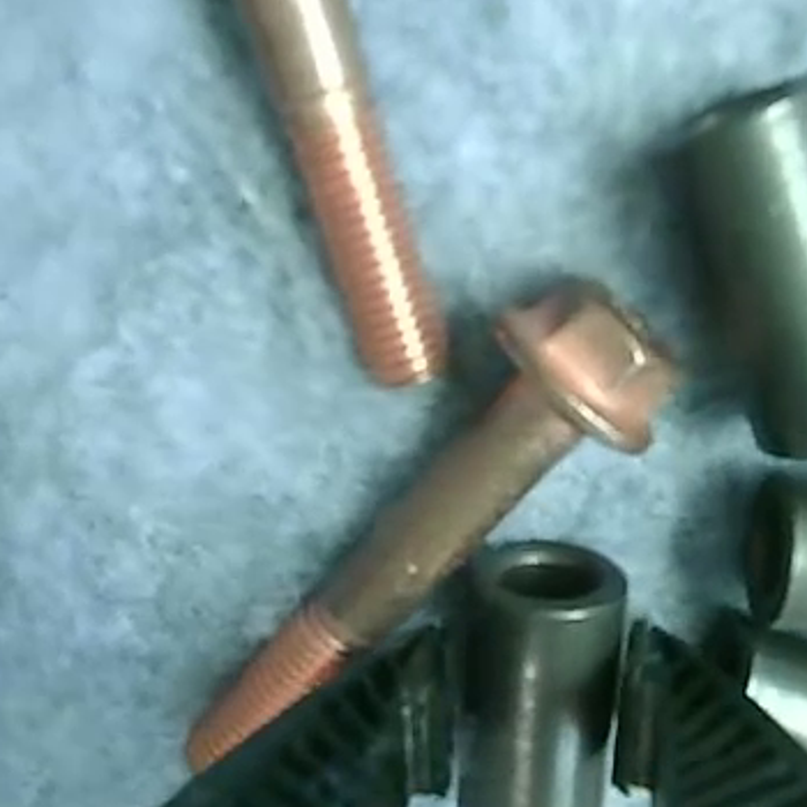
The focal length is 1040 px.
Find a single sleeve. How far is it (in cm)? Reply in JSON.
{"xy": [545, 778], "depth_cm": 11.4}
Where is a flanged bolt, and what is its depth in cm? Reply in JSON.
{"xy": [501, 469], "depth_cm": 10.7}
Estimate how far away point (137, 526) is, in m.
0.119
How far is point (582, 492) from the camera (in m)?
0.120
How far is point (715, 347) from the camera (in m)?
0.115
